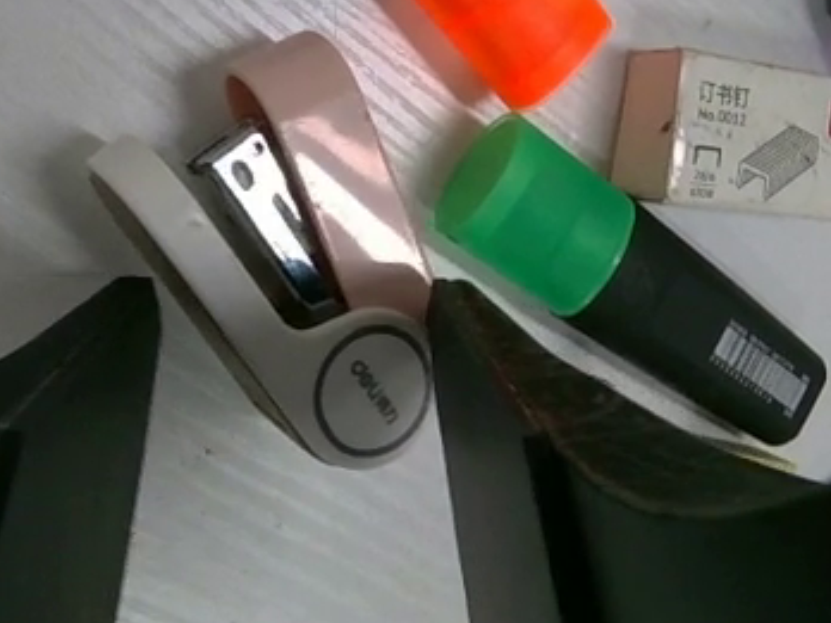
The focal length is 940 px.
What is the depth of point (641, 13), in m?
0.189
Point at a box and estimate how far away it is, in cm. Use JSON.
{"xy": [715, 132], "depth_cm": 18.1}
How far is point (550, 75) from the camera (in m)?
0.165
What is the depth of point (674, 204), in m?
0.181
